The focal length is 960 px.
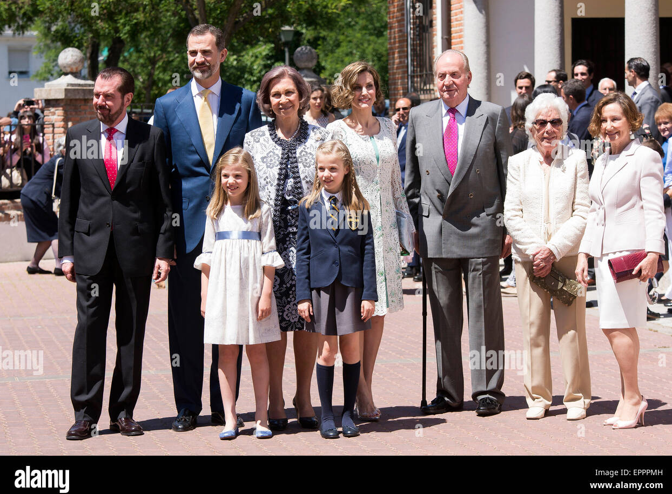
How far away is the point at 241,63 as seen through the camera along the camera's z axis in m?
38.1

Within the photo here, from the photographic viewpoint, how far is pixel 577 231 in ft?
19.7

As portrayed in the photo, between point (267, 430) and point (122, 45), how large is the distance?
89.4 ft

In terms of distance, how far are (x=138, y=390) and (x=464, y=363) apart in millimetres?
2898

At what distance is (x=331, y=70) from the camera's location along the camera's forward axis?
4611 centimetres

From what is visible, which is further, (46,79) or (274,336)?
(46,79)

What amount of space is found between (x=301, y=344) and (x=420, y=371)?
188cm

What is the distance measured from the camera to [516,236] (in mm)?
6075

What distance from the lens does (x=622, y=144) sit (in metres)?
5.88

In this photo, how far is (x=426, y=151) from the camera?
636 centimetres

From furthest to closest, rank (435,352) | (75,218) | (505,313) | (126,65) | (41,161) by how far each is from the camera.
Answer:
(126,65) → (41,161) → (505,313) → (435,352) → (75,218)

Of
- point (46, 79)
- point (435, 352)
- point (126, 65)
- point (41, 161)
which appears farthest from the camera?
point (46, 79)

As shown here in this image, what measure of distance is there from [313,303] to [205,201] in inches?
36.5

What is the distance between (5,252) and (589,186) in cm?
1205

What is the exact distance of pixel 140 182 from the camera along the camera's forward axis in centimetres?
579

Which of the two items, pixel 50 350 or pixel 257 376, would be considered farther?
pixel 50 350

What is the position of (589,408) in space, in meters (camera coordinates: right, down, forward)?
(1.65, 1.06, 6.29)

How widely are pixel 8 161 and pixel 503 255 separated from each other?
1163 cm

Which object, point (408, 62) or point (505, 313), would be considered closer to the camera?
point (505, 313)

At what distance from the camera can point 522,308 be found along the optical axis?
6263 mm

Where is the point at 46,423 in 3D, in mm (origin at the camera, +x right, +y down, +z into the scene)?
(-1820, 1108, 6077)

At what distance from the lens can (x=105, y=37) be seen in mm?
28636

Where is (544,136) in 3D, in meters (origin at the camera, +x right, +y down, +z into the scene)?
(1.31, -0.69, 6.03)
